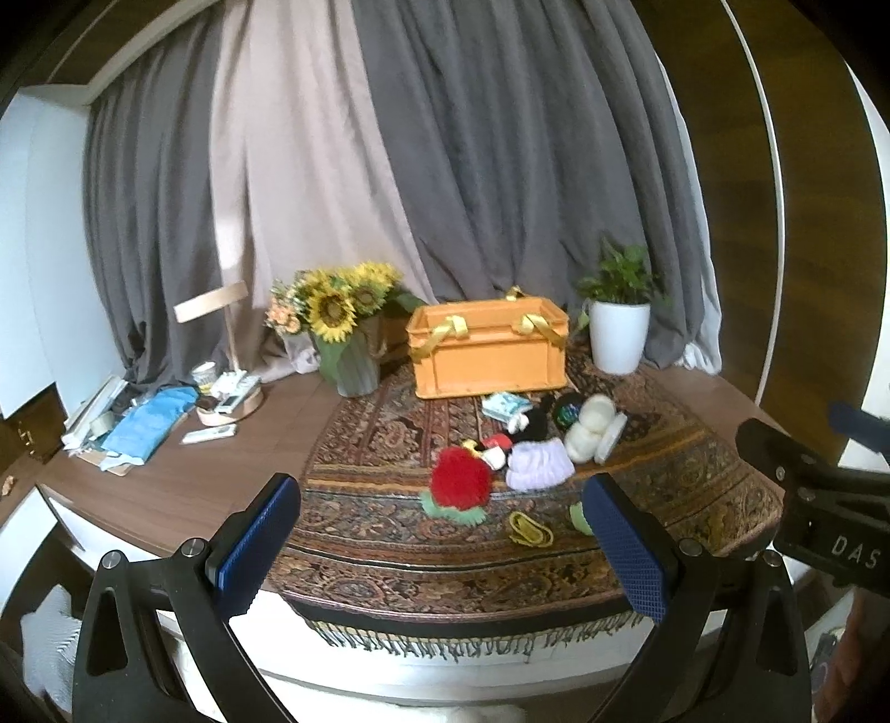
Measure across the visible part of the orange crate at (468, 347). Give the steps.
Actual span ≈ 28.1 cm
Edge pixels: (410, 353), (565, 340)
Span in the image = √((565 - 410)² + (353 - 340)²) = 156 px
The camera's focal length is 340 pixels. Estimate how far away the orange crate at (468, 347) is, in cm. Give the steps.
Distance = focal length × actual span / span in the image = 340 × 28.1 / 156 = 61.2 cm
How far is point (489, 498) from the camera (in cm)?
40.7
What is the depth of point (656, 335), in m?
0.67
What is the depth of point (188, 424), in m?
0.67
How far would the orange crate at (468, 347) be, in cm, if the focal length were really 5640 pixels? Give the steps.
Distance = focal length × actual span / span in the image = 5640 × 28.1 / 156 = 1015.9 cm
